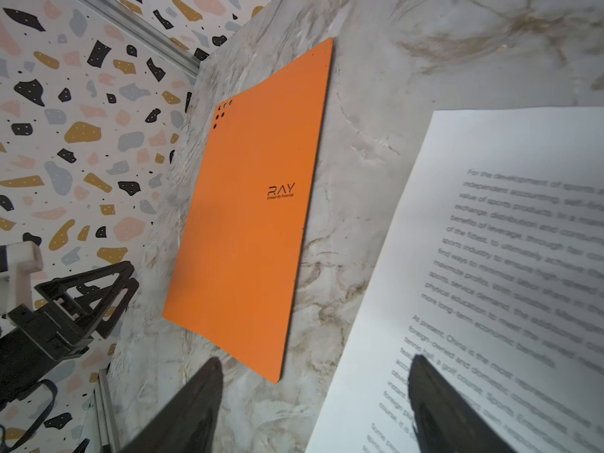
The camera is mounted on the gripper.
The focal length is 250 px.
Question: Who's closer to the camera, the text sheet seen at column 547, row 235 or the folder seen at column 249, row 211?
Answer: the text sheet

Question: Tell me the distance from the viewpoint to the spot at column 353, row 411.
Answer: about 15.3 centimetres

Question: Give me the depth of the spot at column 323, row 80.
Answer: about 24.8 centimetres

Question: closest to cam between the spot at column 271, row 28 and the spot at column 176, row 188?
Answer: the spot at column 271, row 28

